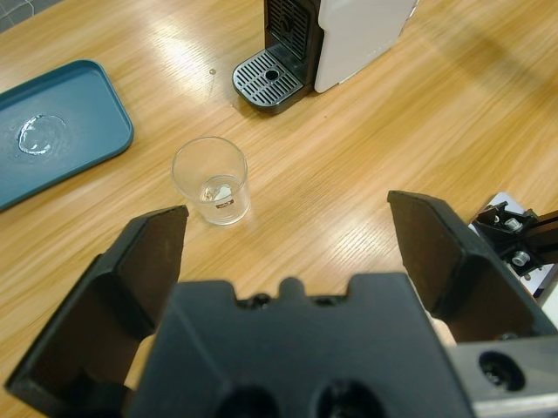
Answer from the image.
Operator: Quick check: how far is the surface at (232, 240) from the surface at (153, 117)? Report lengths in centimeters. Roughly is fine. Use a full sentence.
Robot: The surface at (232, 240) and the surface at (153, 117) sit about 21cm from each other.
Operator: Along the viewing direction, how far away is the surface at (96, 353)? Report lengths in centimeters. Roughly is fine. Use a full sentence.
Robot: The range from the camera to the surface at (96, 353) is 7cm.
Operator: Compare the depth of the surface at (140, 270) and the surface at (271, 209). Which is farther? Use a full sentence.
Robot: Seen from the camera, of the surface at (140, 270) and the surface at (271, 209) the further one is the surface at (271, 209).
Operator: By how much does the camera's distance to the surface at (202, 57) exceed its distance to the surface at (232, 240)? Report lengths in centimeters. Roughly is fine. Use a full sentence.
Robot: Relative to the surface at (232, 240), the surface at (202, 57) is further back by 7cm.
Operator: How far is it from the surface at (482, 351) over to the surface at (96, 353)? Report lengths in centimeters. Roughly is fine. Use a full sentence.
Robot: As the crow flies, the surface at (482, 351) to the surface at (96, 353) is 9cm.
